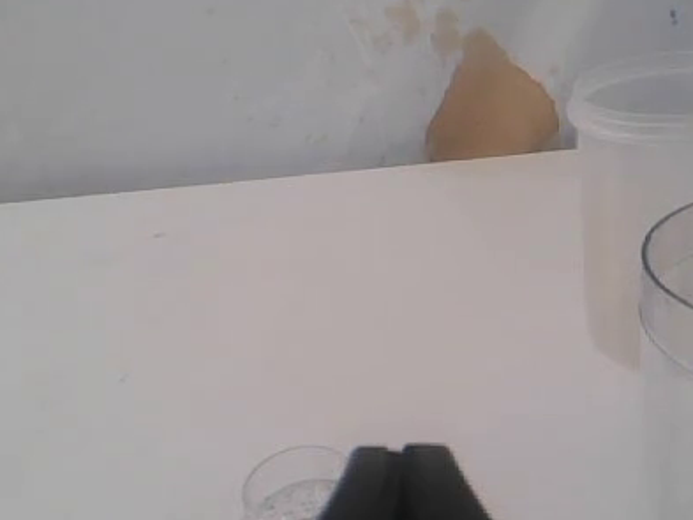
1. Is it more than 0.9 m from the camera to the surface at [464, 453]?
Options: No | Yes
No
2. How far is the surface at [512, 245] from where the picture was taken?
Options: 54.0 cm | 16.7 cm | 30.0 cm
54.0 cm
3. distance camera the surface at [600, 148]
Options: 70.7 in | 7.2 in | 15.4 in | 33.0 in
15.4 in
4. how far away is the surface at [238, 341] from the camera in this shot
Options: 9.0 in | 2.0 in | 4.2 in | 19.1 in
19.1 in
